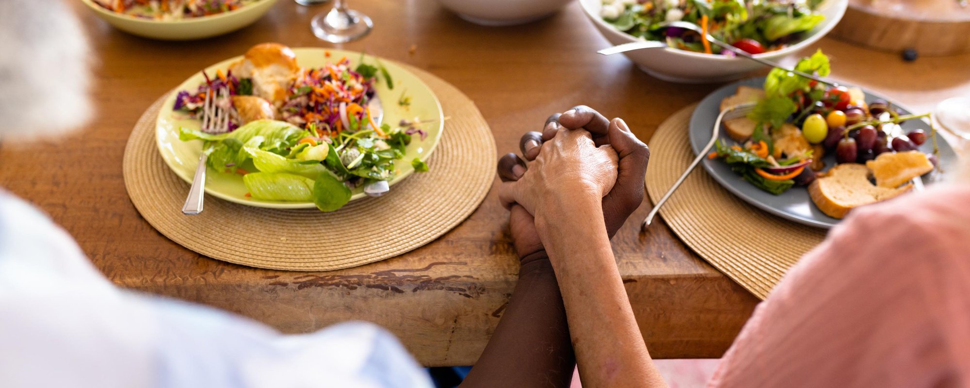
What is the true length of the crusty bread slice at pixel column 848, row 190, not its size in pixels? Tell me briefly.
I make the crusty bread slice at pixel column 848, row 190 about 0.10 m.
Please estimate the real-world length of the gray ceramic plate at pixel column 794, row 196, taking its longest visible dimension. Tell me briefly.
About 0.24 m, I think.
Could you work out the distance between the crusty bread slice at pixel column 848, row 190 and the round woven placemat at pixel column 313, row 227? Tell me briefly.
Just about 0.51 m.
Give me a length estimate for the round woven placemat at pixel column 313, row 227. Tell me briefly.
0.33 m, roughly.
